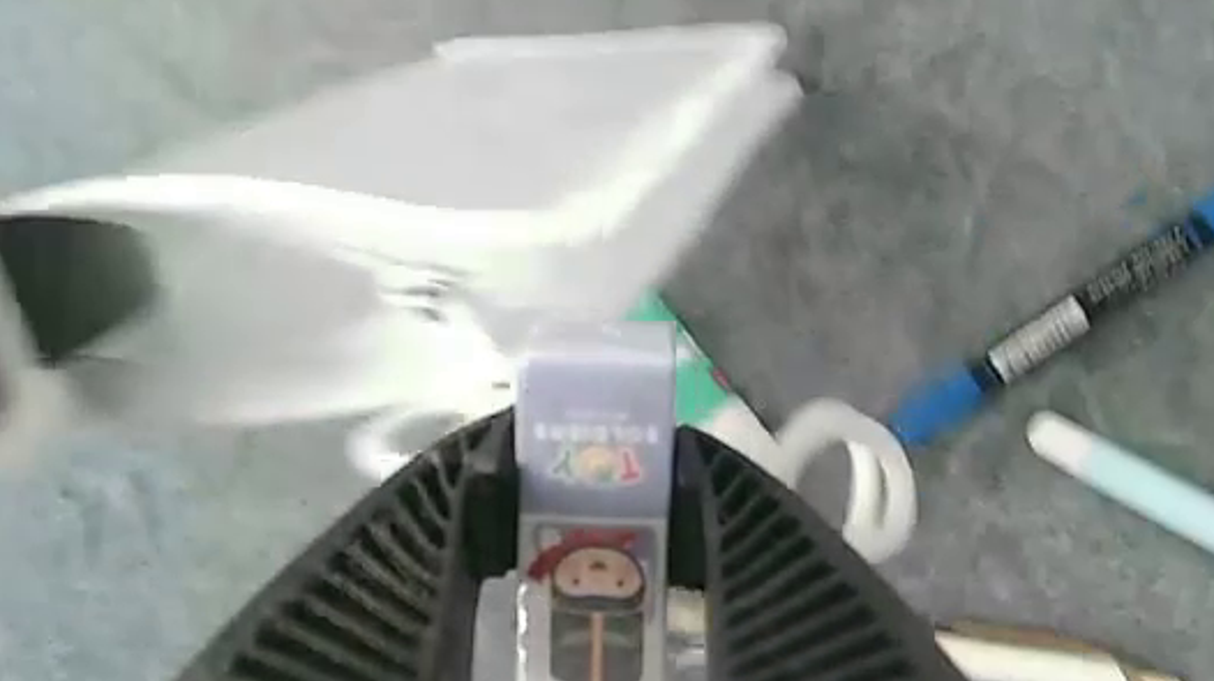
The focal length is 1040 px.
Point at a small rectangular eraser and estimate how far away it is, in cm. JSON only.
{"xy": [589, 527], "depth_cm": 12.4}
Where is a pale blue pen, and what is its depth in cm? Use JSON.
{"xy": [1194, 518], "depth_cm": 27.4}
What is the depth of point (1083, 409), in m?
0.293
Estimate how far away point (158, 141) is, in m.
0.416
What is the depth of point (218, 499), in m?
0.362
